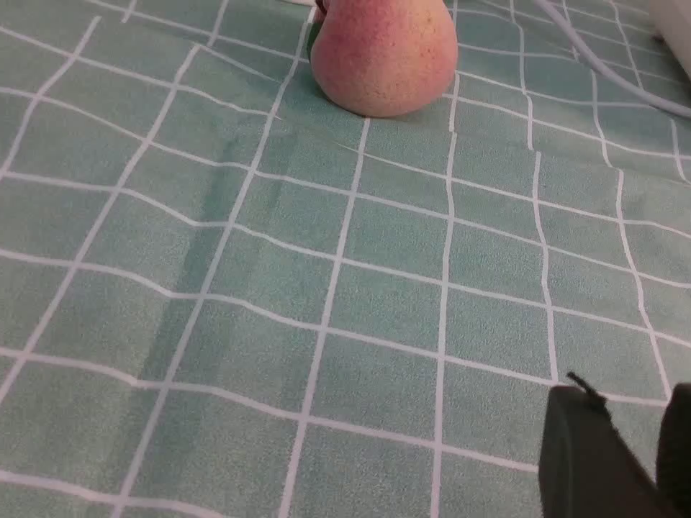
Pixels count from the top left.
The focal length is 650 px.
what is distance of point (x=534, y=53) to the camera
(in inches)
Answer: 17.6
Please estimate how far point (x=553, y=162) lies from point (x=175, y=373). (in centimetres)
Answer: 24.4
